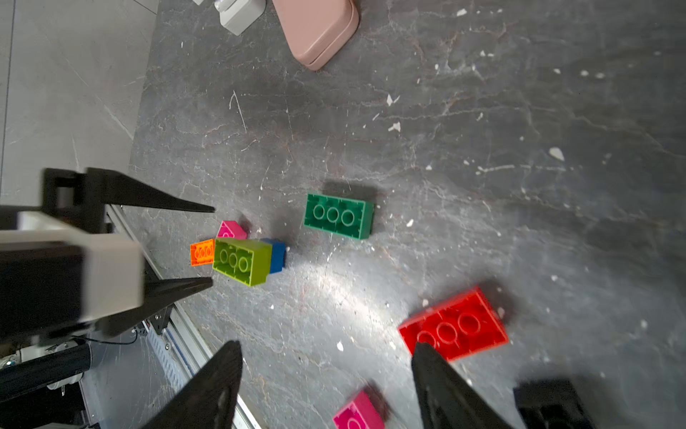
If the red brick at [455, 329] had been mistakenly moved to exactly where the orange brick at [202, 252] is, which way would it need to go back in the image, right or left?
right
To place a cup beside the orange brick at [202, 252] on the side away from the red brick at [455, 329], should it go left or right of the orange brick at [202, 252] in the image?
left
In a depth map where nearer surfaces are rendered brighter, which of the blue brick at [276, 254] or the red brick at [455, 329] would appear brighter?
the red brick
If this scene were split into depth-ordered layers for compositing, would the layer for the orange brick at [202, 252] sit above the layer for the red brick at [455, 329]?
no
